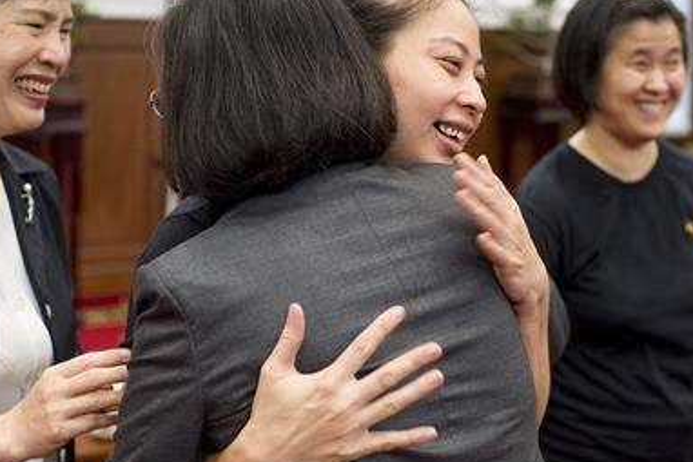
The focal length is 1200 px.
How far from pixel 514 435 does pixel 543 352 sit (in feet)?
0.73

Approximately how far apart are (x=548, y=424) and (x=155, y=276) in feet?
4.02

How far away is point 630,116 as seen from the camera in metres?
2.24

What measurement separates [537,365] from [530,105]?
6740 millimetres

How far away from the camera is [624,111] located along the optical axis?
224 cm

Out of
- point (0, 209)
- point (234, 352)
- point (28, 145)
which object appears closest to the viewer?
point (234, 352)

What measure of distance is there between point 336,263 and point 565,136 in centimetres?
758

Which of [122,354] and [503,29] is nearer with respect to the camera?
[122,354]

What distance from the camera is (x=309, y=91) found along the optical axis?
1.20 meters

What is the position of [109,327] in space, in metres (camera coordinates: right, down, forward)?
(-1.25, 0.51, 6.32)

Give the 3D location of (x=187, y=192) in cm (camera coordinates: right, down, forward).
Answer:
(-17, -4, 128)

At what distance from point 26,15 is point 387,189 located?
2.51ft

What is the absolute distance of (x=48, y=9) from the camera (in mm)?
1761

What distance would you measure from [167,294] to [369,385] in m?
0.21

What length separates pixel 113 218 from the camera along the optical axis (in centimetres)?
722

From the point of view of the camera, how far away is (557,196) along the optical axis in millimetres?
2172

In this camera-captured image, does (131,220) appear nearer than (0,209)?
No

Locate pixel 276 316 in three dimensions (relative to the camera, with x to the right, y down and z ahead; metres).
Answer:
(-0.07, 0.08, 1.13)

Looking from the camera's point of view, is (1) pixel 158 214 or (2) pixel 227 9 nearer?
(2) pixel 227 9

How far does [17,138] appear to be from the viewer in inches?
228

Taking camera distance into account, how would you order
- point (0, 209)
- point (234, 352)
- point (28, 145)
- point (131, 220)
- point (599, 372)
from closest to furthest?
1. point (234, 352)
2. point (0, 209)
3. point (599, 372)
4. point (28, 145)
5. point (131, 220)

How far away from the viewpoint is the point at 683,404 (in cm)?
215

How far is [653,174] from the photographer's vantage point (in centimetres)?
227
